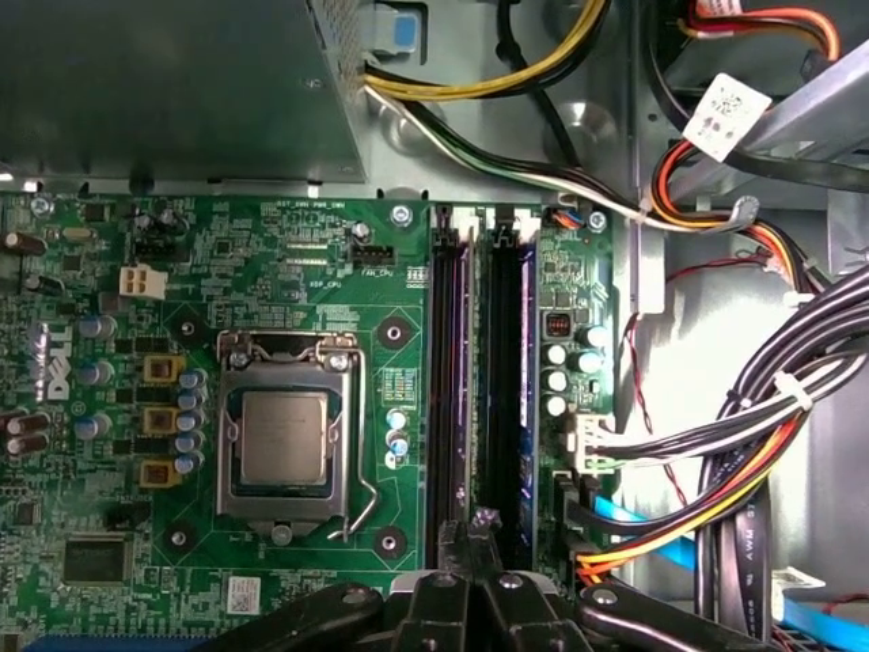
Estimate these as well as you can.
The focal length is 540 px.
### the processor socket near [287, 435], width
0.030 metres

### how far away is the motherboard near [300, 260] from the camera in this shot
0.198 metres

